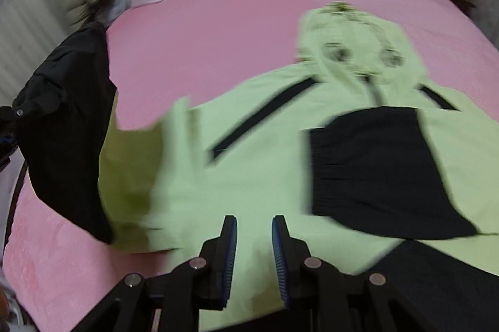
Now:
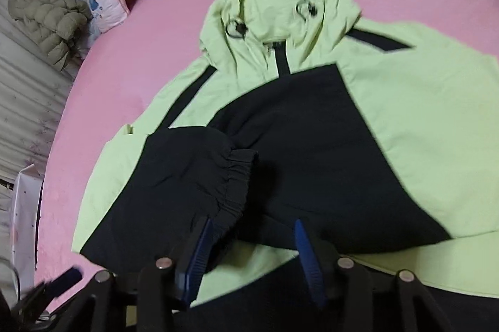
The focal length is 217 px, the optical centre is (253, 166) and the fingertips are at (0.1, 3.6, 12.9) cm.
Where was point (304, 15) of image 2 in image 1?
[391, 61]
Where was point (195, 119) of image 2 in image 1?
[301, 119]
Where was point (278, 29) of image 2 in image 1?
[368, 64]
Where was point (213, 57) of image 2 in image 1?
[321, 69]
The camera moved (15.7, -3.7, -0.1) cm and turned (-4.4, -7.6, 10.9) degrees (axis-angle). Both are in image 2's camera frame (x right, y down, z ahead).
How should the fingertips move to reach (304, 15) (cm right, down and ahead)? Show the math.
In image 1: (391, 61)
Lens distortion: too large to triangulate
Depth ≈ 22.9 cm
Right of the camera ≈ 6.7 cm
Down from the camera ≈ -19.9 cm
From the fingertips = (right, down, depth) − fingertips = (6.7, -19.9, 22.9) − (0.1, 3.6, 12.9) = (6.6, -23.5, 10.0) cm
Would the fingertips close on that exact spot? no
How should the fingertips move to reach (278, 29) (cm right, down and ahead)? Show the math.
In image 1: (368, 64)
Lens distortion: too large to triangulate
Depth ≈ 25.3 cm
Right of the camera ≈ 3.4 cm
Down from the camera ≈ -18.7 cm
From the fingertips = (right, down, depth) − fingertips = (3.4, -18.7, 25.3) − (0.1, 3.6, 12.9) = (3.3, -22.3, 12.4) cm
Would the fingertips close on that exact spot? no
